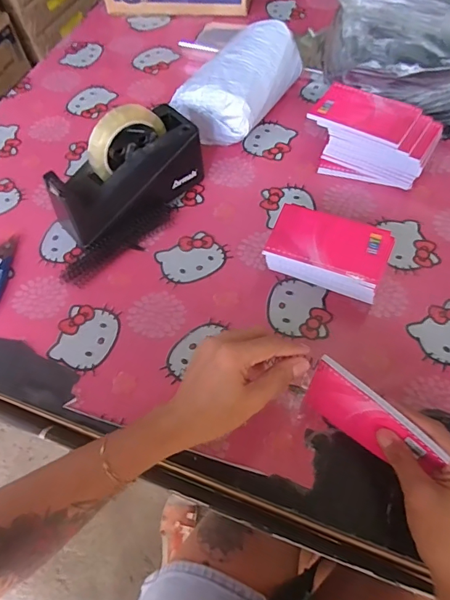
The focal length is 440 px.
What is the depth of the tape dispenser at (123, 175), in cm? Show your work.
Edges: (51, 203), (196, 126)
Actual size ≈ 20.8 cm
Size in the image = √((196 - 51)² + (203 - 126)²) = 164 px
Depth = focal length · actual size / size in the image = 440 · 20.8 / 164 = 55.8 cm
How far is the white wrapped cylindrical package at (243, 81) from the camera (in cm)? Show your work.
Edges: (194, 125), (292, 33)
Actual size ≈ 20.0 cm
Size in the image = √((292 - 194)² + (125 - 33)²) = 134 px
Depth = focal length · actual size / size in the image = 440 · 20.0 / 134 = 65.7 cm
